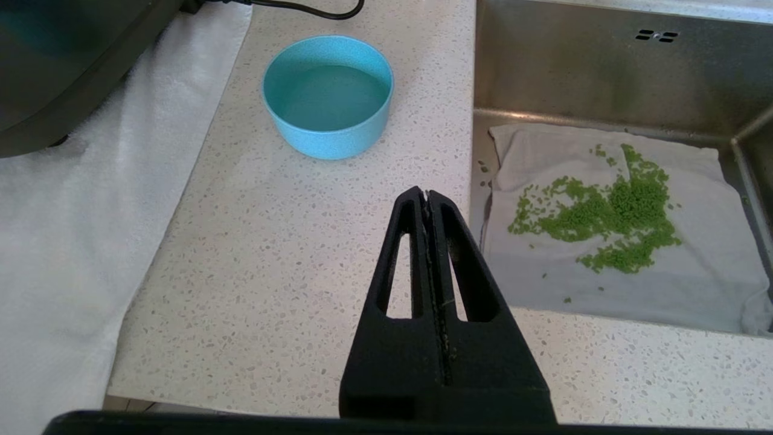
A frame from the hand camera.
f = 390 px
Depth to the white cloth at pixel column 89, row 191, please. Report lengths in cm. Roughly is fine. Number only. 33
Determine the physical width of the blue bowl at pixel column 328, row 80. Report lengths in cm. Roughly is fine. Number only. 11
